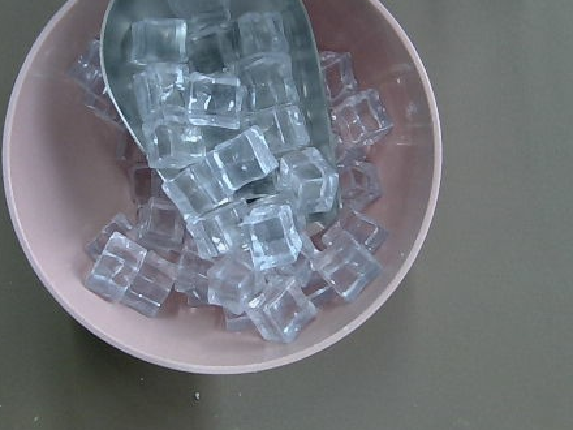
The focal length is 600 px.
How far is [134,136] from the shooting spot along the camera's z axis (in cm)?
28.2

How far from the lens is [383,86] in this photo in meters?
0.310

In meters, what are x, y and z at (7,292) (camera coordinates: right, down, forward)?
(-0.172, 0.048, 0.360)

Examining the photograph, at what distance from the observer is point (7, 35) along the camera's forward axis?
368 mm

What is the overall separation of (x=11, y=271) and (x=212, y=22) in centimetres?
20.0

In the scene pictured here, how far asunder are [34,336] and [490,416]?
27.7 cm

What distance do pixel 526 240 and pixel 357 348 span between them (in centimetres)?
12.1

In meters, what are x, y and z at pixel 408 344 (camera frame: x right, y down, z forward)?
(0.072, 0.077, 0.367)

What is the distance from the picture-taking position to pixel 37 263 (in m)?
0.264

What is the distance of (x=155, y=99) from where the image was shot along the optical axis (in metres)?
0.281

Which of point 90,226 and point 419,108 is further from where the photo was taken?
point 90,226

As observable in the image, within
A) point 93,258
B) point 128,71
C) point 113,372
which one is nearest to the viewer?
point 128,71

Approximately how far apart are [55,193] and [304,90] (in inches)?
5.30

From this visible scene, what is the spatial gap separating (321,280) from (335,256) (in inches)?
0.55

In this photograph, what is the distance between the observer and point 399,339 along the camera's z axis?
0.367 metres

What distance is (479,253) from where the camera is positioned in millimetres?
372

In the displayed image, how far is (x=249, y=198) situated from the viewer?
282mm

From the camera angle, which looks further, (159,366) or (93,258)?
(159,366)

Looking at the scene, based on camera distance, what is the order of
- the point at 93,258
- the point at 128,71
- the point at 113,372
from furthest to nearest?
the point at 113,372, the point at 93,258, the point at 128,71

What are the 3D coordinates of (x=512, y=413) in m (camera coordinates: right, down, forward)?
(0.133, 0.117, 0.367)

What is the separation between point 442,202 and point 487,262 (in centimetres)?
4.5

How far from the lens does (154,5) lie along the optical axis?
0.902 feet

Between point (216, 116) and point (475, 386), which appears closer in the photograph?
point (216, 116)
